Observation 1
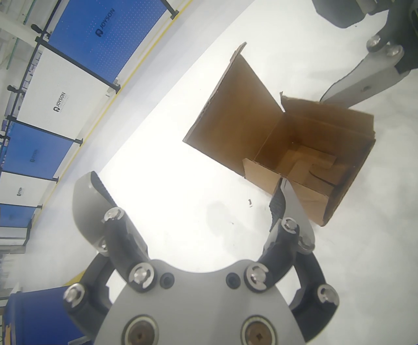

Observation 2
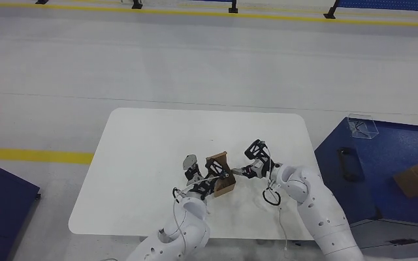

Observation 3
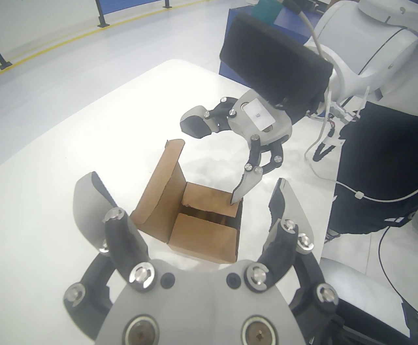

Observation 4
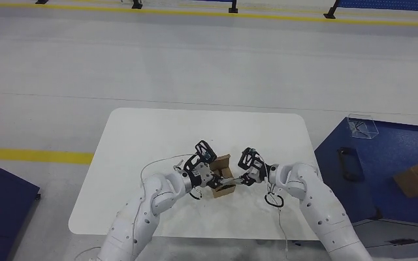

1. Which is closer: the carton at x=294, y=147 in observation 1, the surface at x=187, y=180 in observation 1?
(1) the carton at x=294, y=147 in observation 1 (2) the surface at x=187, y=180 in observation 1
1
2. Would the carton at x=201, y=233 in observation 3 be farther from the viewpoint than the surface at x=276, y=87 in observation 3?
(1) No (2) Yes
2
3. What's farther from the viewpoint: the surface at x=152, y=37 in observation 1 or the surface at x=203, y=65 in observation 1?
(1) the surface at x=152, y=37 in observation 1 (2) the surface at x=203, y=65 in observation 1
1
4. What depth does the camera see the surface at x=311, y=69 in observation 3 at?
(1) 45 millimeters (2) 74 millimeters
2
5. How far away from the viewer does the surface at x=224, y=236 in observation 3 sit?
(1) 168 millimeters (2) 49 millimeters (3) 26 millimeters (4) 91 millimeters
1
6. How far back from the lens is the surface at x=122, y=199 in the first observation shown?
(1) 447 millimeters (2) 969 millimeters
1
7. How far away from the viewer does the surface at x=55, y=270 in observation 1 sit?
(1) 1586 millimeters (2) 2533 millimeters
2
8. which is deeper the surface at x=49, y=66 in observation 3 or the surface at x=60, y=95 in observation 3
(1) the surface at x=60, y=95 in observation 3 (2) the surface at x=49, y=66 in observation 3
2
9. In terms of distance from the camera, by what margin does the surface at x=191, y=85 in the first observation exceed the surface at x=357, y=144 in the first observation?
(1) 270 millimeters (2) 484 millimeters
1
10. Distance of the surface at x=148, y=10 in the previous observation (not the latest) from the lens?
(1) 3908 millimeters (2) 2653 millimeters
2
